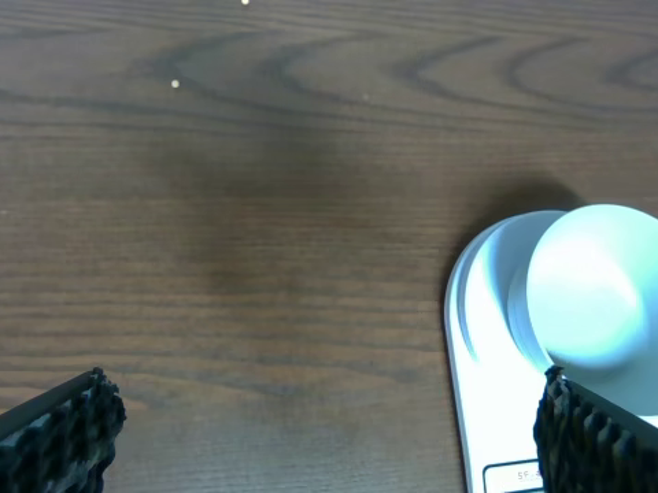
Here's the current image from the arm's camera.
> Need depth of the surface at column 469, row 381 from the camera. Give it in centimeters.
28.3 cm
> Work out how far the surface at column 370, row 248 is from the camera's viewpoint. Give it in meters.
0.324 m
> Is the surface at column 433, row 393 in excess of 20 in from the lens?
nope
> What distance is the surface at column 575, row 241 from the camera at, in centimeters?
28.1 cm
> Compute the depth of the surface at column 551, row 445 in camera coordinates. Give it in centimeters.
9.3 cm
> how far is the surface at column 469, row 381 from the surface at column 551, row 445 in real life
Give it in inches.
7.8 in
